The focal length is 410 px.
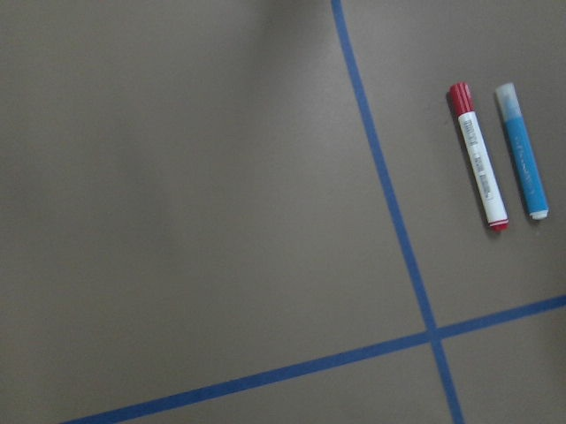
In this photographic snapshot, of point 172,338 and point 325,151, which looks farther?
point 325,151

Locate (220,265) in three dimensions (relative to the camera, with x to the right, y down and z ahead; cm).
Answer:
(-5.4, 4.4, 35.2)

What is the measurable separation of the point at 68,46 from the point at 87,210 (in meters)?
0.153

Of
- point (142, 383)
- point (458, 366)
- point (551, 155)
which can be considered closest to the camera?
point (142, 383)

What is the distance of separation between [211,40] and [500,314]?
0.365 meters

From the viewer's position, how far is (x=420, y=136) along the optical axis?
1.274 feet

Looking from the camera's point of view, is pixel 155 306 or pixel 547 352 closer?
pixel 155 306

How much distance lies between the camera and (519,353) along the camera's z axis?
36.4 cm

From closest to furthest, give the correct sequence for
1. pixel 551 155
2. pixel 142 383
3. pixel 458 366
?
pixel 142 383 → pixel 458 366 → pixel 551 155

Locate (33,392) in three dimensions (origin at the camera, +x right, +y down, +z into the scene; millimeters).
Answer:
(-198, 142, 323)

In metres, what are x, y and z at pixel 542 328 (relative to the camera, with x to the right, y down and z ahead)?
(0.234, 0.104, 0.369)

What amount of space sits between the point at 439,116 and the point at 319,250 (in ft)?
0.574

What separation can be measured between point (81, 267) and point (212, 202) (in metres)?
0.120

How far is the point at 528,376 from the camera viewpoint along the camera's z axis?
36.1 cm

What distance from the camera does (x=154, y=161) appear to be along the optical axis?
36.1 cm

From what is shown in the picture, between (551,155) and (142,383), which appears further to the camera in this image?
(551,155)

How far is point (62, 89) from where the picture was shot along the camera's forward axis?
0.364m

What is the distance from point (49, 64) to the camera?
0.366 metres

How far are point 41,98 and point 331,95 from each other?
0.853ft

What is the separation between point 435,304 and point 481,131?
17.2 centimetres

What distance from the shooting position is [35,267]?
1.108ft

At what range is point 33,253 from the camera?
0.339 m

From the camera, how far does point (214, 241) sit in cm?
35.5
